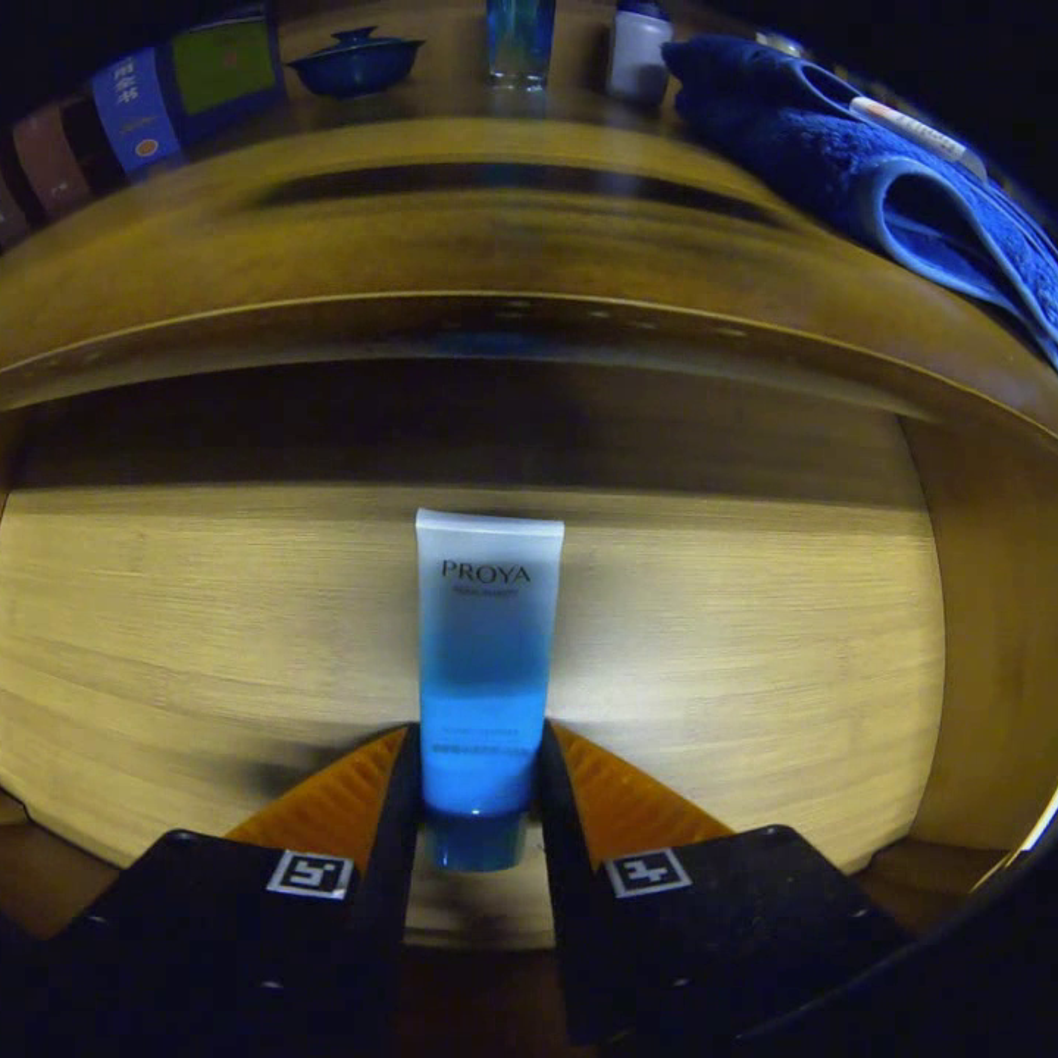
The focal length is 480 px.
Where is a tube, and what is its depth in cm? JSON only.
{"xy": [484, 661], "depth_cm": 12.7}
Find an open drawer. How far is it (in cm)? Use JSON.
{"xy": [193, 632], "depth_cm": 15.6}
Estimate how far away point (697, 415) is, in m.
0.172
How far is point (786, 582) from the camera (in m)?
0.158
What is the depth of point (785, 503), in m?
0.165
